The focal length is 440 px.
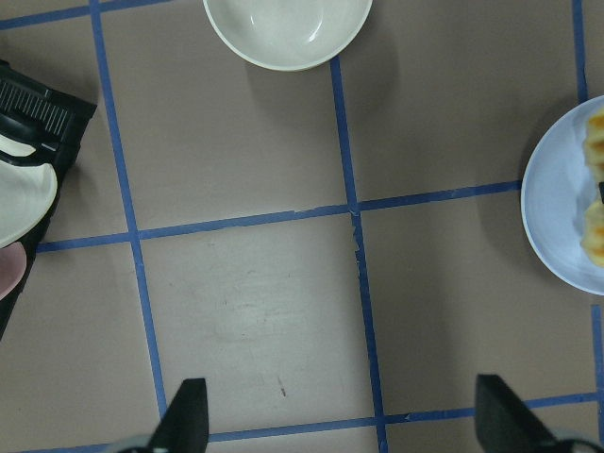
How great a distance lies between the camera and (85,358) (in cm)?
49.4

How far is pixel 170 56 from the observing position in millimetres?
454

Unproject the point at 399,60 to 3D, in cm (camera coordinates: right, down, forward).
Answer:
(9.7, -17.0, 44.5)

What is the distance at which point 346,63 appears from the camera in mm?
447

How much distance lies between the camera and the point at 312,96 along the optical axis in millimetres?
452

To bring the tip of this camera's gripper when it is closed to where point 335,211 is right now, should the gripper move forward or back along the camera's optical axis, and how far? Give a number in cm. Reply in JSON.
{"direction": "forward", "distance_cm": 30.4}

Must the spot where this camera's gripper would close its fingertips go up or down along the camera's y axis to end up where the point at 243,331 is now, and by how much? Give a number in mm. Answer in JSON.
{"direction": "down", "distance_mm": 57}

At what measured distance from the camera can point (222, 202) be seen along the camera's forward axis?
0.47m

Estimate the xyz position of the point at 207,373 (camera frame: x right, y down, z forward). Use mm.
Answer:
(-109, 162, 490)

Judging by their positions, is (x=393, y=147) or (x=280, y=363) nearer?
(x=393, y=147)

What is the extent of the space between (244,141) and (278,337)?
216mm

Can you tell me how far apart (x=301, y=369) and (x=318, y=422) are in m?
0.06

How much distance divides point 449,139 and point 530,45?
0.396 ft

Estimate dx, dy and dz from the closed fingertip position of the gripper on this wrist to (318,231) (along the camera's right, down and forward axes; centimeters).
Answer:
(0.3, -5.4, 30.7)

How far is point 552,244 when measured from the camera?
44.8cm

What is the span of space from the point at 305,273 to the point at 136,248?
18.6 cm

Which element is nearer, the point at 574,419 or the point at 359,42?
the point at 359,42

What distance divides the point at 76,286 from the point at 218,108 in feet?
0.83

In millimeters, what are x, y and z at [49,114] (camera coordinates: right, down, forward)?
(-261, -116, 447)

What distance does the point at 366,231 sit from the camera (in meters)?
0.47

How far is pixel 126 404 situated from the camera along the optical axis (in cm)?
49.8

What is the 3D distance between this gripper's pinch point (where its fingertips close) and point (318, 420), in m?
0.37

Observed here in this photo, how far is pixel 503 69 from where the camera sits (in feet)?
1.45

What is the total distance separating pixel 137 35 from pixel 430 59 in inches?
11.91

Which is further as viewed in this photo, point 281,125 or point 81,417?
point 81,417
